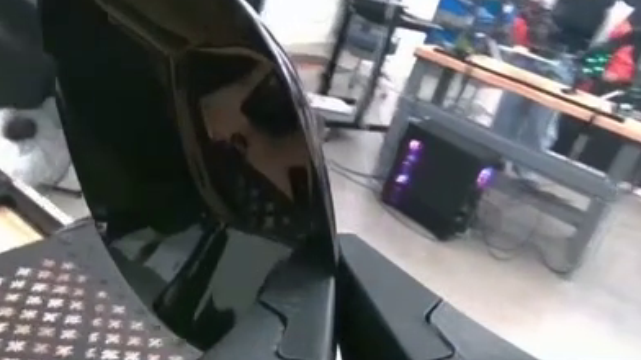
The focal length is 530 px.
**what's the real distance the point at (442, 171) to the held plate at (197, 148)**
278 centimeters.

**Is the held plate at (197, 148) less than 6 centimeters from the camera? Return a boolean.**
False

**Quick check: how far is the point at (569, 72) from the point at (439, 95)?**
74 centimeters.

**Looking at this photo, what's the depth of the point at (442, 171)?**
283 centimeters.

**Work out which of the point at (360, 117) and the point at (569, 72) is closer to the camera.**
The point at (569, 72).

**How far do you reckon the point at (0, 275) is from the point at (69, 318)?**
5 centimeters.

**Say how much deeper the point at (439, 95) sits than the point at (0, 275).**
305 centimeters.

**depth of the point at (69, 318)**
28 centimeters.

